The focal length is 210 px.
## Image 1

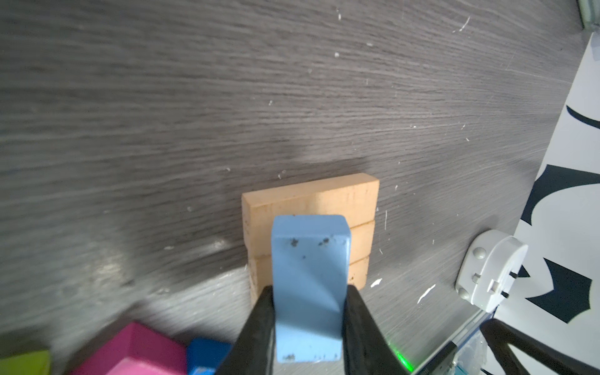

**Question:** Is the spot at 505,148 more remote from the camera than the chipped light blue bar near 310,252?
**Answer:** Yes

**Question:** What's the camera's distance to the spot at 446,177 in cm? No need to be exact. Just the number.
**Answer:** 19

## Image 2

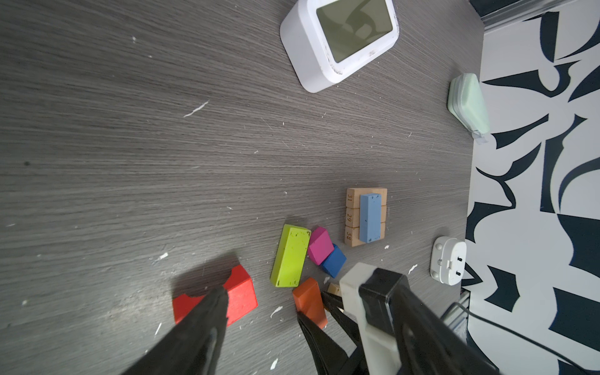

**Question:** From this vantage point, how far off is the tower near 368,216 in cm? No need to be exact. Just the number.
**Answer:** 28

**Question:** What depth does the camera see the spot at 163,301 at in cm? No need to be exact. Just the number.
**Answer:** 17

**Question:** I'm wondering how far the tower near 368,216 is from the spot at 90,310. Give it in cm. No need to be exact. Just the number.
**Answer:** 27

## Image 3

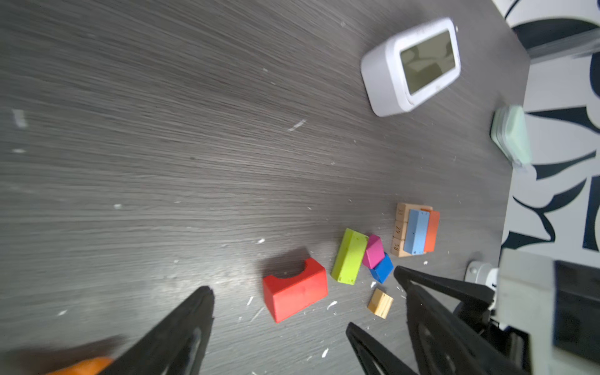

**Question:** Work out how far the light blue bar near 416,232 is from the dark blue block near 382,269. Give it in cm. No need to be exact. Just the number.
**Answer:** 7

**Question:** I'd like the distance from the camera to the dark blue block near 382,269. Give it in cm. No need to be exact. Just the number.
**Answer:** 29

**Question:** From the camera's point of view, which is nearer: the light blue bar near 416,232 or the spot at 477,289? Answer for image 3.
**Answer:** spot at 477,289

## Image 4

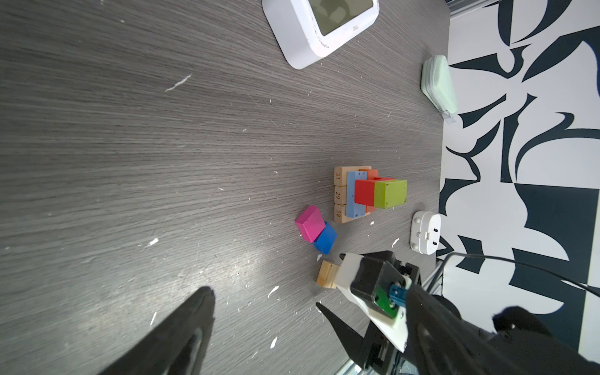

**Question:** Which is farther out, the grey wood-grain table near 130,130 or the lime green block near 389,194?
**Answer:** lime green block

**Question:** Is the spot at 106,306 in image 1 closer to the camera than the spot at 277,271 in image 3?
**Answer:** Yes

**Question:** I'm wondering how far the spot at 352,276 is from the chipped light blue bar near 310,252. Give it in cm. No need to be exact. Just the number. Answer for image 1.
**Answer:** 7

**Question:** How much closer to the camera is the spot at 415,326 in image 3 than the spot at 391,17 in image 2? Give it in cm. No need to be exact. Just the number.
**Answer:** 15

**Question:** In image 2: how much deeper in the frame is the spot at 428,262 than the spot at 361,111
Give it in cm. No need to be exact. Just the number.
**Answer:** 16

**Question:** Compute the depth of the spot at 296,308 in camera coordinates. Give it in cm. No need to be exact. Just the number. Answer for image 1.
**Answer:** 8

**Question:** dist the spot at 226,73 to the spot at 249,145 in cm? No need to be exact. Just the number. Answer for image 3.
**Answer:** 6

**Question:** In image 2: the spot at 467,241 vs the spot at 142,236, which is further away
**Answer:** spot at 467,241

